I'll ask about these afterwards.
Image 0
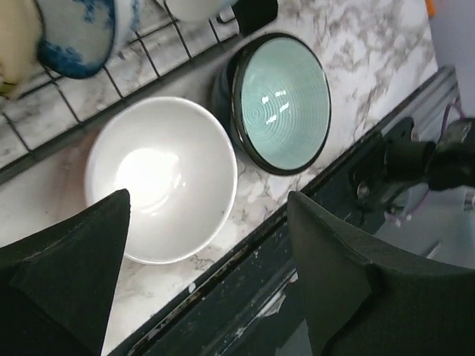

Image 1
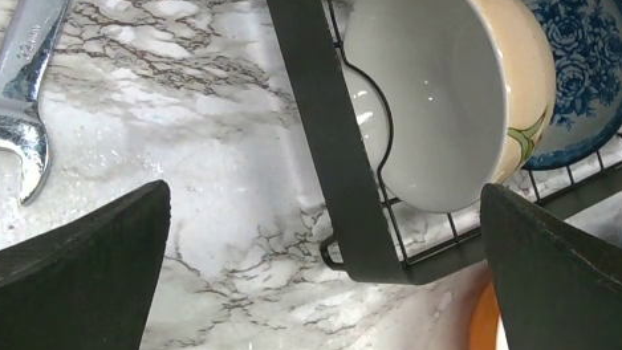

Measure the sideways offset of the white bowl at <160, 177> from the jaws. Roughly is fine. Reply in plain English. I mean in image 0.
48 mm to the left, approximately.
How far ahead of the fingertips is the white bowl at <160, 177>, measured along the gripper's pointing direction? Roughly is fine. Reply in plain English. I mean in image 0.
Around 90 mm to go.
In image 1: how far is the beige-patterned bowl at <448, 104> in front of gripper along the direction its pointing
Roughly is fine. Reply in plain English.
97 mm ahead.
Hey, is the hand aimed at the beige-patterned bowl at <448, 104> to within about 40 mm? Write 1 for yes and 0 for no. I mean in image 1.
0
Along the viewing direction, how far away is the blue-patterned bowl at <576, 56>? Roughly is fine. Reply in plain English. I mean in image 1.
Its depth is about 297 mm.
